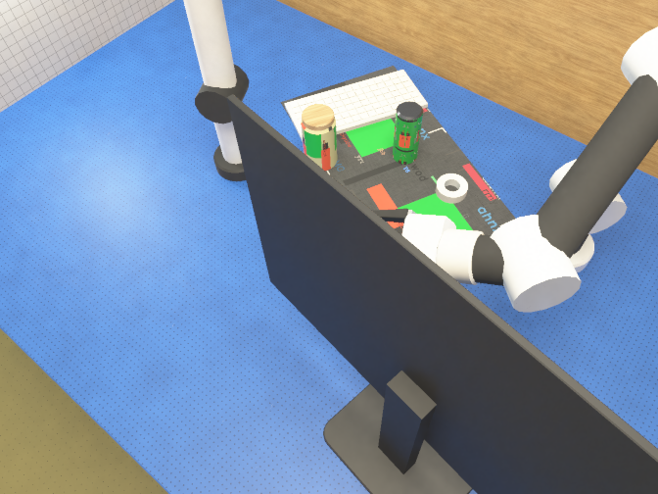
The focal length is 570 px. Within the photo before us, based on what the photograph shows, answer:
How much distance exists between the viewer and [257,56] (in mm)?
1430

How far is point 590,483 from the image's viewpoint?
469 millimetres

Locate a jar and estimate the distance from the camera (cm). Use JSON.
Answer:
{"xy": [319, 135], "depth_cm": 111.2}

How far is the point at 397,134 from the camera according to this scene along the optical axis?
3.768ft

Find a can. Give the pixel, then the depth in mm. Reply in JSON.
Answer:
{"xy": [406, 132], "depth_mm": 1127}

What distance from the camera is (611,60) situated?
123.6cm

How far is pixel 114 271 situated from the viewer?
1087 millimetres

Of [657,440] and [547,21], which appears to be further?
[547,21]

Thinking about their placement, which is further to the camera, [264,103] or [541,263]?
[264,103]

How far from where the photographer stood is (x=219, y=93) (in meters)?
1.011

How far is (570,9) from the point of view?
3.998ft

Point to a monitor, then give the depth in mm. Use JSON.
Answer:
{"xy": [432, 353], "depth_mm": 567}

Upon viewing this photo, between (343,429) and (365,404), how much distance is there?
0.178 feet

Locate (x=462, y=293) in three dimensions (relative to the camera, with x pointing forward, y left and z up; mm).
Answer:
(454, -107, -37)

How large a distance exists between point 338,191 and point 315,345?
519 millimetres

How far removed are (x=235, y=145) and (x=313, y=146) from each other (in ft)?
0.513

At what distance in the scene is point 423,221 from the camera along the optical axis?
2.640 ft

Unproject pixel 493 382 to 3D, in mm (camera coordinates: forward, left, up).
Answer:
(500, -144, -119)

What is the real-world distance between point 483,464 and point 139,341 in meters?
0.628

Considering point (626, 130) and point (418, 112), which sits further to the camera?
point (418, 112)
